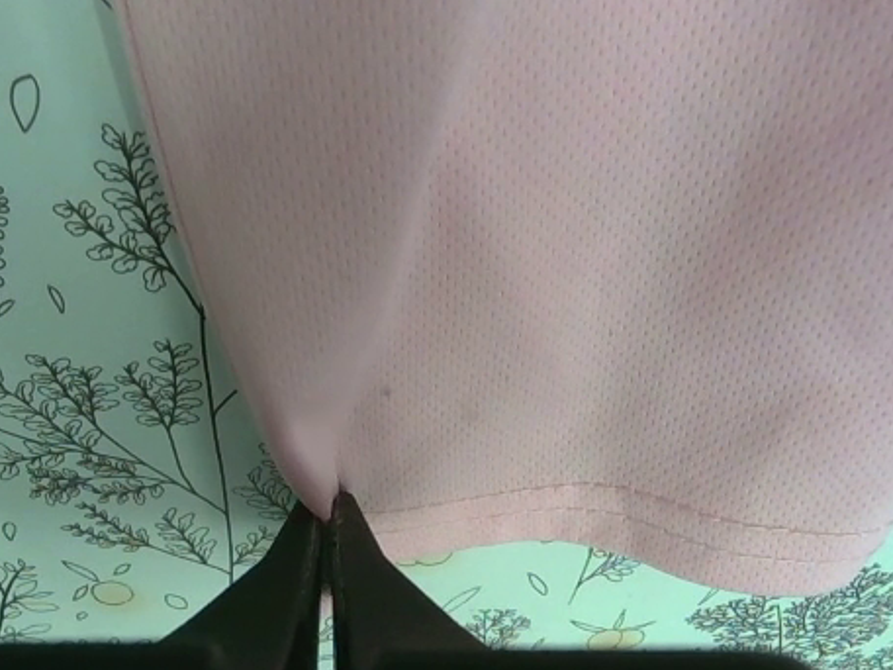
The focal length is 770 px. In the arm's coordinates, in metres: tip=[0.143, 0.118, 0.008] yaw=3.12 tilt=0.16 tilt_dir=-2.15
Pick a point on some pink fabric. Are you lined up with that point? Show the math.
Pink fabric: at (570, 224)
Going straight down, the gripper lands at: (326, 507)
Error right in the image ≈ 0.036 m
Error up in the image ≈ 0.060 m
Image right, in the arm's axes = (cos(yaw), sin(yaw)) = (cos(3.12), sin(3.12)) = (-1.000, 0.022)
Image up, in the arm's axes = (-sin(yaw), cos(yaw)) = (-0.022, -1.000)
Move = error right * image right + error up * image up = 0.036 * (-1.000, 0.022) + 0.060 * (-0.022, -1.000) = (-0.037, -0.059) m
Target = tip + move = (0.143, 0.118) + (-0.037, -0.059) = (0.106, 0.059) m
Distance to move = sqrt((-0.037)^2 + (-0.059)^2) = 0.070 m
Lined up (within 0.02 m)? 0.070 >= 0.02, so no
